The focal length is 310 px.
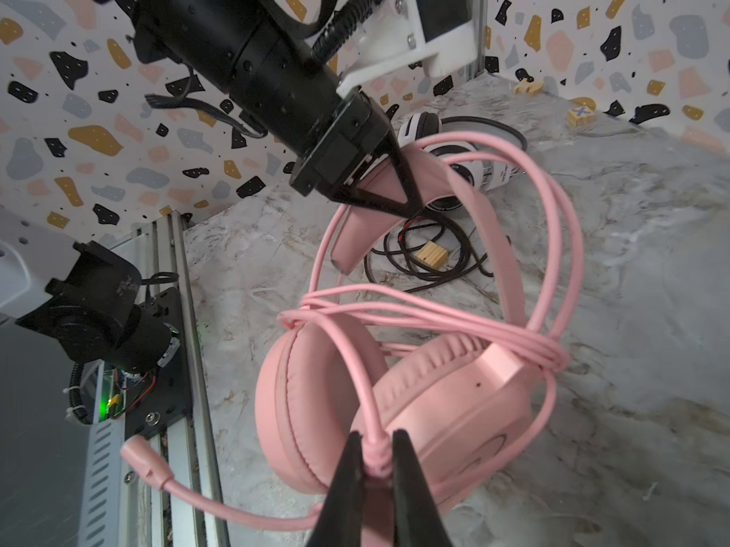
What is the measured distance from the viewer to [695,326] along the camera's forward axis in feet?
0.911

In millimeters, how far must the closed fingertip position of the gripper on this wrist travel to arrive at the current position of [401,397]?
41

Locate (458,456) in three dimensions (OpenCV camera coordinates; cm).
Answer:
(3.8, 6.9, 12.3)

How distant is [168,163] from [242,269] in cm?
26.8

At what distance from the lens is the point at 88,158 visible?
20.43 inches

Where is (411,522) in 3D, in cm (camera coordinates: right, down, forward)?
(0.9, 4.6, 6.1)

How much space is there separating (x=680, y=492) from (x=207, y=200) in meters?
0.752

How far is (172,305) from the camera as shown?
17.68 inches

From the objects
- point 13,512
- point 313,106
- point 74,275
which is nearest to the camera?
point 313,106

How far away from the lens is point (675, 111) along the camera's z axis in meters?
0.437

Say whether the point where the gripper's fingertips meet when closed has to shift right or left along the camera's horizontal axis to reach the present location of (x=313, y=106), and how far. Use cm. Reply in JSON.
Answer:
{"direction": "left", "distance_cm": 3.5}

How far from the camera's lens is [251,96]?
0.188 meters

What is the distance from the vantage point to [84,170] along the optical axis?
1.726 feet

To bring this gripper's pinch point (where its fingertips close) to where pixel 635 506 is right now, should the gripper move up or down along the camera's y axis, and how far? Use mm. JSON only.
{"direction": "down", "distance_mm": 111}

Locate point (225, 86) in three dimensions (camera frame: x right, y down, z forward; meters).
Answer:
(-0.084, -0.106, 0.189)

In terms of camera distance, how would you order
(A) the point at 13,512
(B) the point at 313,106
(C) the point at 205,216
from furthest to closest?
(C) the point at 205,216, (A) the point at 13,512, (B) the point at 313,106

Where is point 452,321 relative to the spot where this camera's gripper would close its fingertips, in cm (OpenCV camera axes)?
(3.9, -2.8, 5.2)

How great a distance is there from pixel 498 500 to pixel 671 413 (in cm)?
15.9

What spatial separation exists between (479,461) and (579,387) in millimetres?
201

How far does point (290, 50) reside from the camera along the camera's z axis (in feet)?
0.601

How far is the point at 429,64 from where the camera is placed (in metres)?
0.190

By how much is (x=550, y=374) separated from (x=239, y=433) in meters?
0.304

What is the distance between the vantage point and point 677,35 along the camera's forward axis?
400 millimetres

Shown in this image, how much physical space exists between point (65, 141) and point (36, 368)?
318 mm

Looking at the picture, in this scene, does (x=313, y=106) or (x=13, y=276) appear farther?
(x=13, y=276)

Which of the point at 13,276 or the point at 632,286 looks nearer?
the point at 13,276

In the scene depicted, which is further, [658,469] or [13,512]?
[13,512]
